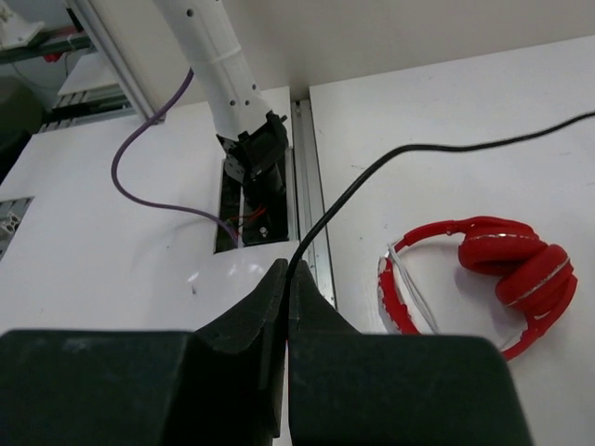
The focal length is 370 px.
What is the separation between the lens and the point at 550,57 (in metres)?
0.695

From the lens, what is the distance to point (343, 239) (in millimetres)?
522

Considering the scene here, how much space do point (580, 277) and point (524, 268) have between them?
120 mm

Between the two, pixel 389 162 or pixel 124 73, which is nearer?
pixel 389 162

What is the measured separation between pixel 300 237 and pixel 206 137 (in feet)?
1.036

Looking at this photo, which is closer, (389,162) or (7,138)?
(389,162)

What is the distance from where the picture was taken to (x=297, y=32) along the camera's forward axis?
675 mm

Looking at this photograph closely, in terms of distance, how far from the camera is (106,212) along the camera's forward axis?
63.5 centimetres

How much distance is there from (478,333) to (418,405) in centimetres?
44.2

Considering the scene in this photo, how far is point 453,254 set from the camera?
18.80 inches

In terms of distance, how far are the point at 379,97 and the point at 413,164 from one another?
0.640ft

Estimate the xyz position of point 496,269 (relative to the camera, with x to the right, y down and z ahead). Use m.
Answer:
(0.222, 0.058, 0.421)

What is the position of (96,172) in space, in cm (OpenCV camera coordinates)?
(-41.0, -9.4, 70.9)

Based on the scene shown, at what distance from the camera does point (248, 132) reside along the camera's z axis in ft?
1.485

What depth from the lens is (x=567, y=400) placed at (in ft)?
1.183

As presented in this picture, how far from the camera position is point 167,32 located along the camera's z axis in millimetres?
660

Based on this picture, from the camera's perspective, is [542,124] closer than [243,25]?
Yes

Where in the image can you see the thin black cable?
(417,147)
